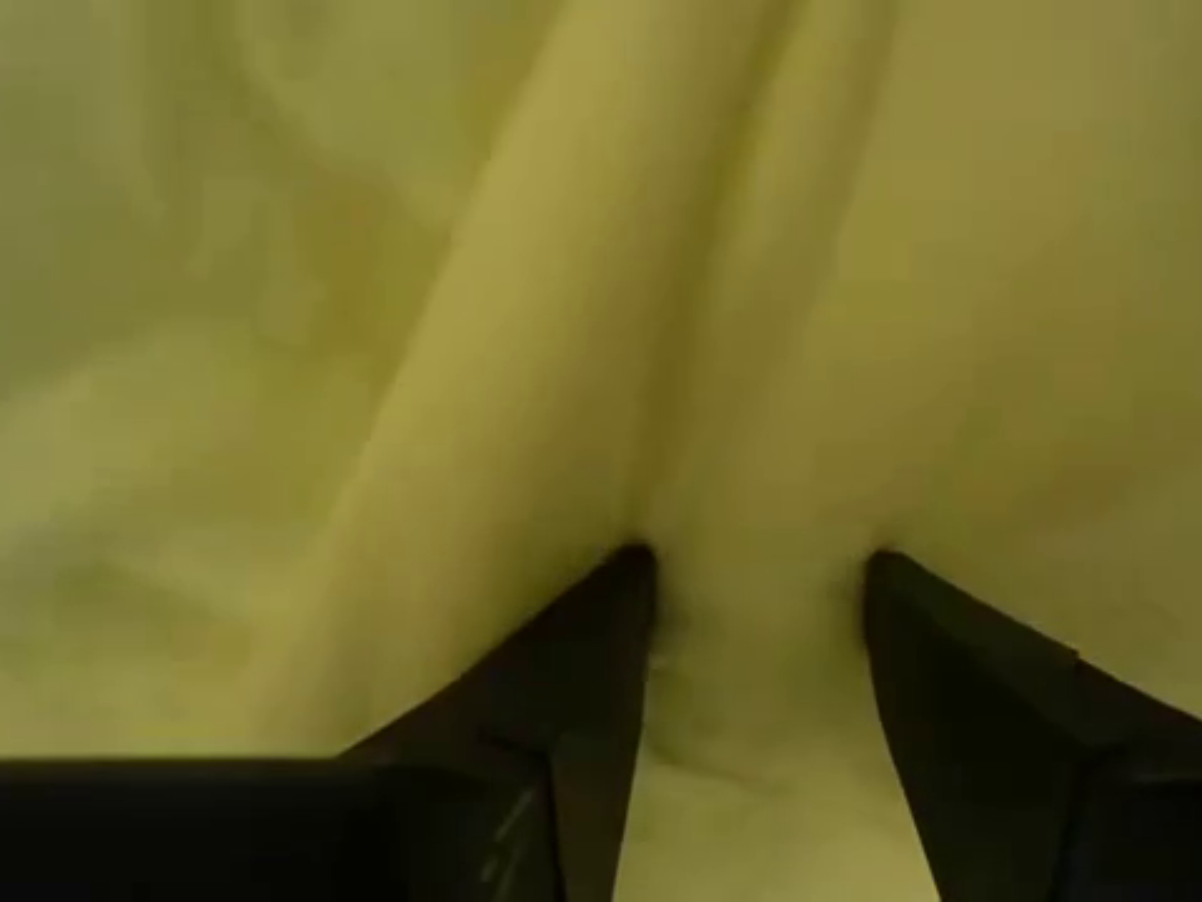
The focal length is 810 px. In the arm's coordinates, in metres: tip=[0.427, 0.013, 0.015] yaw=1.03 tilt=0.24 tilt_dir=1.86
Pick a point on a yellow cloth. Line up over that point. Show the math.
Yellow cloth: pixel (755, 537)
Going straight down, the gripper lands at: (766, 591)
Error right in the image ≈ -0.002 m
Error up in the image ≈ 0.008 m
Image right, in the arm's axes = (cos(yaw), sin(yaw)) = (cos(1.03), sin(1.03)) = (0.515, 0.857)
Image up, in the arm's axes = (-sin(yaw), cos(yaw)) = (-0.857, 0.515)
Move = error right · image right + error up · image up = -0.002 · (0.515, 0.857) + 0.008 · (-0.857, 0.515) = (-0.008, 0.002) m
Goal = tip + move = (0.427, 0.013) + (-0.008, 0.002) = (0.419, 0.015) m
Length of the move = √((-0.008)² + 0.002²) = 0.008 m
Already lined up (within 0.02 m)? 0.008 < 0.02, so yes
